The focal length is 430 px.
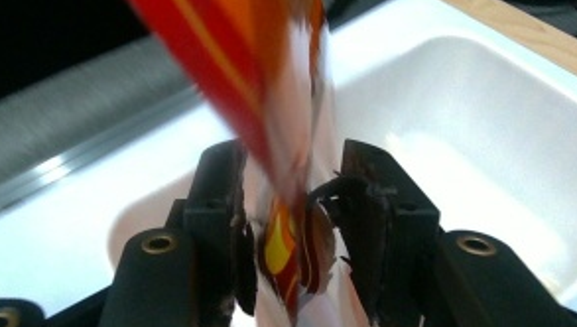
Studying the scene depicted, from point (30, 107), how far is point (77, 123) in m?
0.139

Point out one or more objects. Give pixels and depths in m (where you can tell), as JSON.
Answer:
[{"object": "orange packet", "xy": [247, 48]}, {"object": "white tray", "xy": [522, 148], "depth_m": 0.266}]

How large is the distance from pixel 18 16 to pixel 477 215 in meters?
1.062

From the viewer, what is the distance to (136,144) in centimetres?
34.3

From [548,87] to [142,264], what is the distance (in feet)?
0.769

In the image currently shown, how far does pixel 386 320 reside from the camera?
0.082 metres

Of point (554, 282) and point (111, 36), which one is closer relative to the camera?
point (554, 282)

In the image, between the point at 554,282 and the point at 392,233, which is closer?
the point at 392,233

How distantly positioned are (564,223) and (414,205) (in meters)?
0.238

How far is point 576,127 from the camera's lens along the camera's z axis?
0.231m

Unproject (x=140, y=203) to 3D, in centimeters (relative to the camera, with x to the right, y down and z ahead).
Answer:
(-7.4, 2.0, 20.9)

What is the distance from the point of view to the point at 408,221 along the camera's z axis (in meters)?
0.075

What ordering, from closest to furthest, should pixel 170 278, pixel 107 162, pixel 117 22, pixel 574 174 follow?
pixel 170 278 < pixel 574 174 < pixel 107 162 < pixel 117 22

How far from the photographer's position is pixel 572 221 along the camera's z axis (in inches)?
10.27

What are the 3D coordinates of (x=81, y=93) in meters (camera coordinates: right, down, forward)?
(-0.636, -0.216, 1.260)

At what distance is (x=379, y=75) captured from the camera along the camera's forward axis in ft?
0.828

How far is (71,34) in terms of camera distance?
3.465 ft

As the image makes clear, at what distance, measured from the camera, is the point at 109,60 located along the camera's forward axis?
128.2cm
